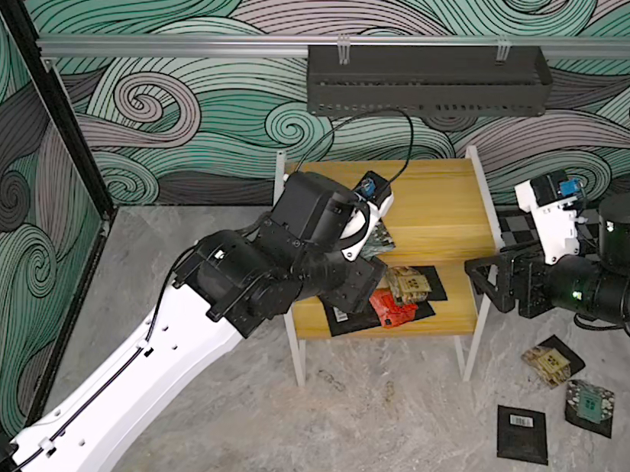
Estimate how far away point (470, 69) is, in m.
0.975
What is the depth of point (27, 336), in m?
0.984
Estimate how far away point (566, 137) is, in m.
1.137
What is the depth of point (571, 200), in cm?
57.0
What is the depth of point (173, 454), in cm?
88.6
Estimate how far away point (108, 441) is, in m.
0.416
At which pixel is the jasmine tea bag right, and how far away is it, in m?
(590, 407), 0.929 m
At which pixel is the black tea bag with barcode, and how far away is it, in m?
(521, 433), 0.905 m
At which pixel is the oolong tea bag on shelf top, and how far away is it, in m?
(547, 365), 0.976 m
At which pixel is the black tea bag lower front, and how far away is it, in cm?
(369, 318), 85.2 cm
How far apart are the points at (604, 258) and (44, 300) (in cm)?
96.4
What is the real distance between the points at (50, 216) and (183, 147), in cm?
28.9
